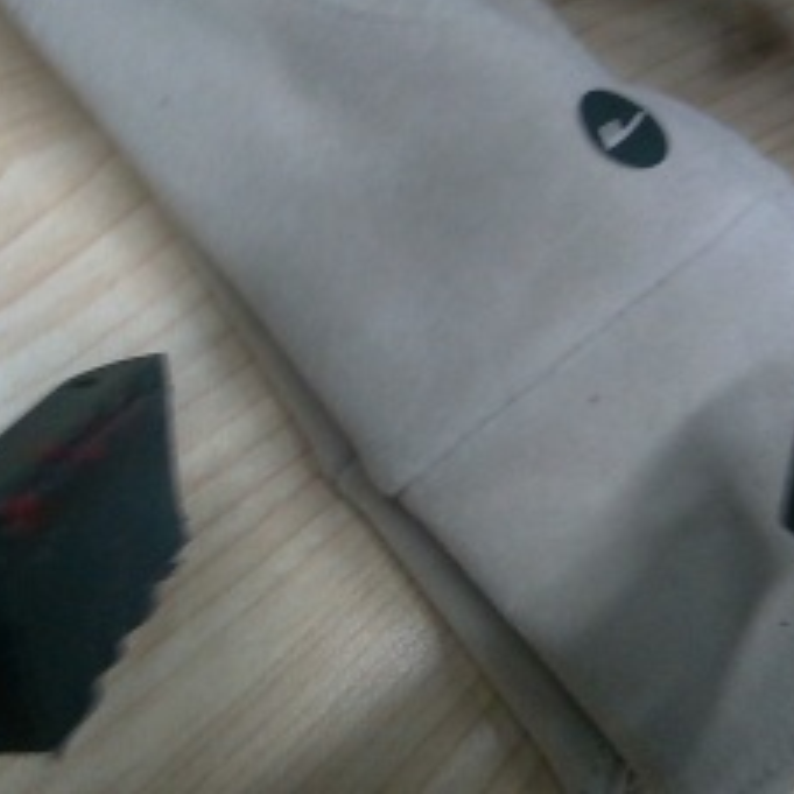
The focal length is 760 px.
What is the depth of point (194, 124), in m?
0.101
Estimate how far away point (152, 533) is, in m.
0.080
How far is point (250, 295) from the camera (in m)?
0.098
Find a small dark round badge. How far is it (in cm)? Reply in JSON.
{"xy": [627, 134], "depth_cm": 10.4}
